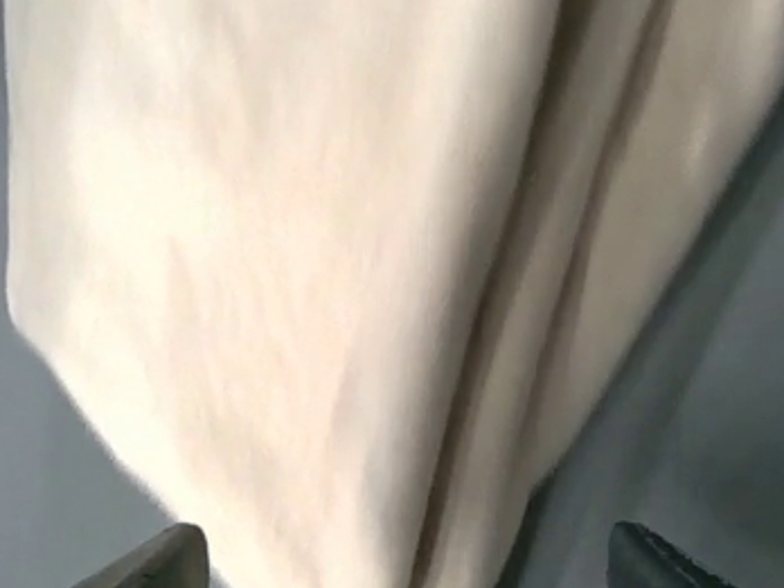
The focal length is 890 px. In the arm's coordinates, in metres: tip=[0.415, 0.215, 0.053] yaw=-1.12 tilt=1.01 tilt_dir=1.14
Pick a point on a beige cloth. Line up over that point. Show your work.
Beige cloth: pixel (375, 145)
Spot straight below the gripper: (488, 518)
Gap right in the image ≈ -0.014 m
Gap up in the image ≈ 0.067 m
Image right, in the arm's axes = (cos(yaw), sin(yaw)) = (cos(-1.12), sin(-1.12)) = (0.436, -0.900)
Image up, in the arm's axes = (-sin(yaw), cos(yaw)) = (0.900, 0.436)
Move = gap right × image right + gap up × image up = -0.014 × (0.436, -0.900) + 0.067 × (0.900, 0.436) = (0.054, 0.042) m
Goal = tip + move = (0.415, 0.215) + (0.054, 0.042) = (0.469, 0.257) m
Distance to move = √(0.054² + 0.042²) = 0.068 m
Lined up before the move (within 0.02 m)? 0.068 ≥ 0.02, so no
